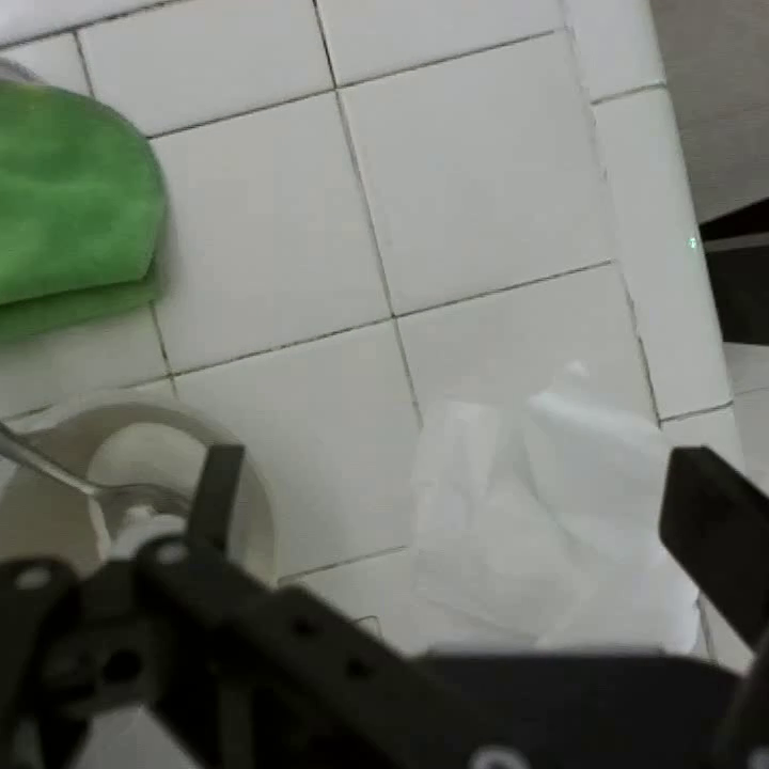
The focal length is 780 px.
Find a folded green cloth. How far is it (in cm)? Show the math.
Pixel: (35, 203)
Edge pixels: (19, 80), (60, 329)
Apparent size = sqrt((60 - 19)**2 + (329 - 80)**2) = 252 px
True size ~ 11.6 cm
Distance from the camera = focal length * true size / apparent size = 780 * 11.6 / 252 = 35.9 cm
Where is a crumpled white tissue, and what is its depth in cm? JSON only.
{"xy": [532, 513], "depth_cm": 34.3}
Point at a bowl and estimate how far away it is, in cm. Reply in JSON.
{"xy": [14, 523], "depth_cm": 33.8}
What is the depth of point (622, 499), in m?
0.31
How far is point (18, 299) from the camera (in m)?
0.34
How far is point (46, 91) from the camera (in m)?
0.36
